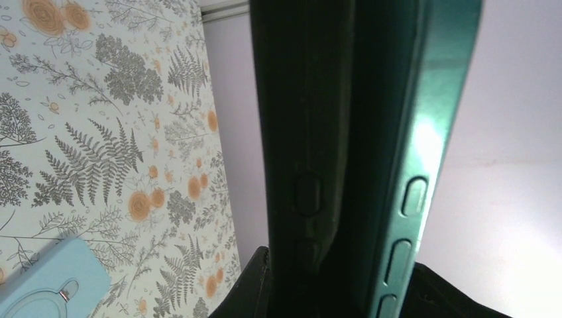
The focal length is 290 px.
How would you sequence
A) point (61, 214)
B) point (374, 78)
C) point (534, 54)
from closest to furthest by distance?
point (374, 78) → point (61, 214) → point (534, 54)

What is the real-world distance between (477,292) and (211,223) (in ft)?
2.075

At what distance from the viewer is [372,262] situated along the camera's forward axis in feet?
0.204

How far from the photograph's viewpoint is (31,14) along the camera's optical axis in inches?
10.87

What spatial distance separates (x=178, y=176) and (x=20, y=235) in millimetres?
248

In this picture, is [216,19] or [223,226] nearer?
[223,226]

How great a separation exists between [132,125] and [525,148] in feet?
2.472

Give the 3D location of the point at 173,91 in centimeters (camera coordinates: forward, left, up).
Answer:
(49.9, 19.0, 11.6)

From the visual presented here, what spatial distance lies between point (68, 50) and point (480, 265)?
0.852 meters

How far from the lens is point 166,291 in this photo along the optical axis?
0.425 m

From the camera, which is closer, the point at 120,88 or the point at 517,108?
the point at 120,88

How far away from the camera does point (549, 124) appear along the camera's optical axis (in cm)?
58.7

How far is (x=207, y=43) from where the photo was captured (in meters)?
0.700

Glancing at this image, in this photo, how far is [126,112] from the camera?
38.6cm

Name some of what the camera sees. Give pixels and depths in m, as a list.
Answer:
- dark phone case (299,132): 0.050 m

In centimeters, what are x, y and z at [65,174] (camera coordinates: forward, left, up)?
(29.2, 22.2, -1.7)

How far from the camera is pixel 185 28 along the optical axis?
0.560 meters

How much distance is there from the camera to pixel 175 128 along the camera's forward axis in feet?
1.618
